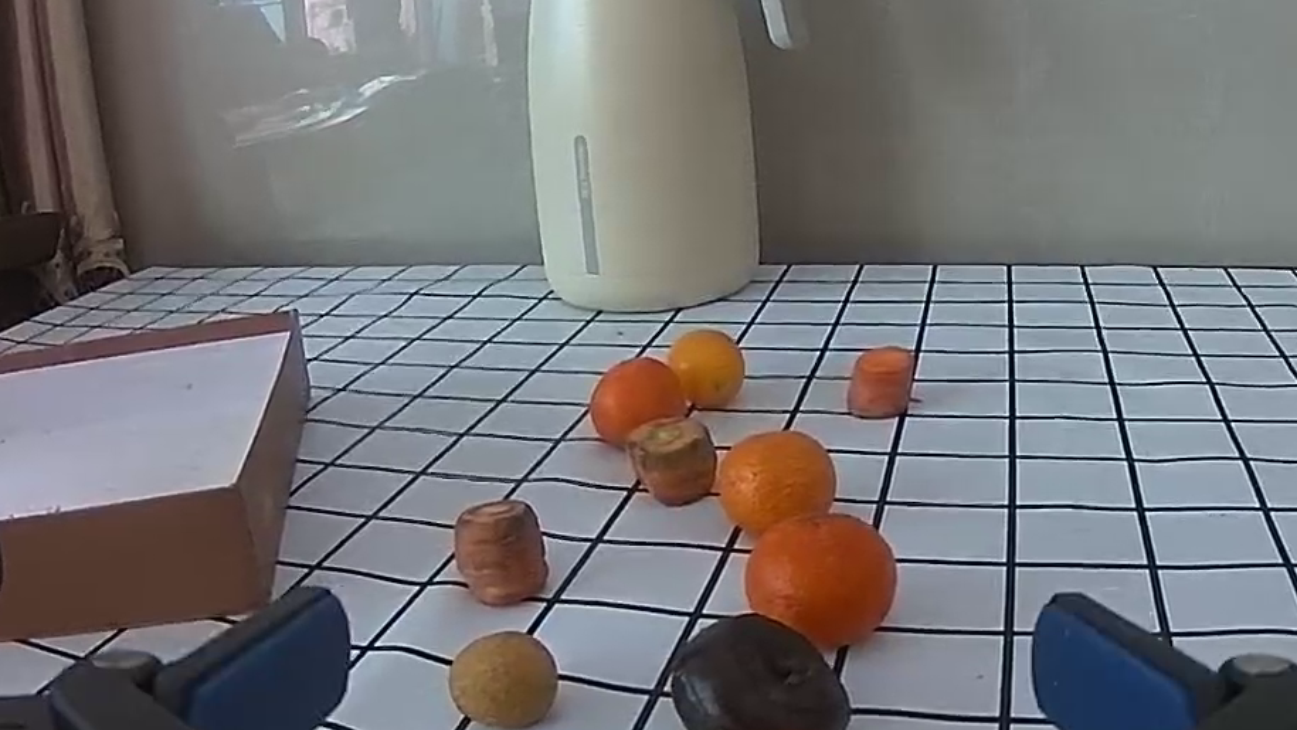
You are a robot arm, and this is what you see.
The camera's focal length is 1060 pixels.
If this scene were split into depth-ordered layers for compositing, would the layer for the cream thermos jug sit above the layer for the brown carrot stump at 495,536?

No

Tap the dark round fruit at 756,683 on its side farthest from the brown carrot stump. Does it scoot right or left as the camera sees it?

Left

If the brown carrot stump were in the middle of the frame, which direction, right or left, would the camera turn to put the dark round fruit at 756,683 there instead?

Right

